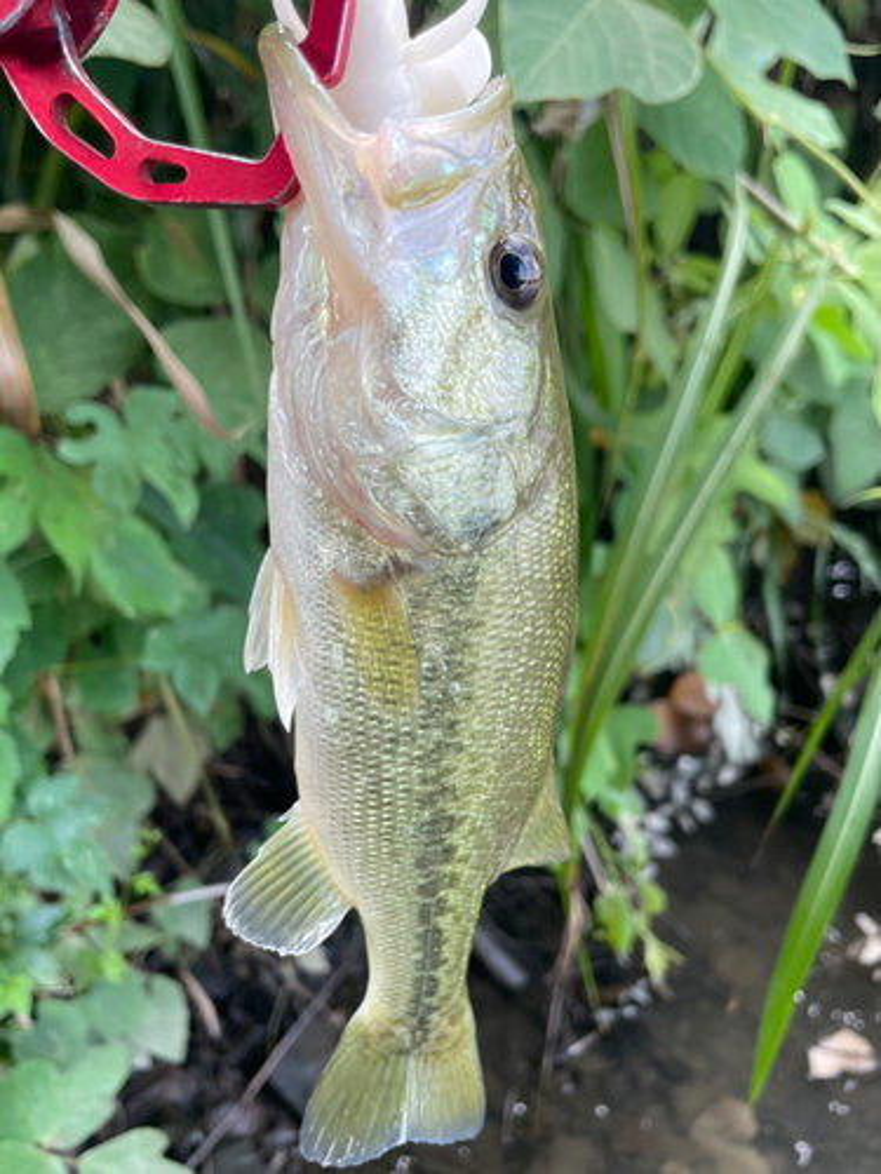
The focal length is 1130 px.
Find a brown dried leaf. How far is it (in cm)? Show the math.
Pixel: (142, 322)
Opposite edges: (55, 212), (226, 440)
Size in pixels = sqrt((226 - 55)^2 + (440 - 212)^2) = 285 px
Physical size: about 10.5 cm
Distance = focal length * physical size / size in pixels = 1130 * 10.5 / 285 = 41.6 cm
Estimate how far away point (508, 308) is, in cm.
30.8
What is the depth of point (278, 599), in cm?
32.7
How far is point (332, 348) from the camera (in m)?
0.298
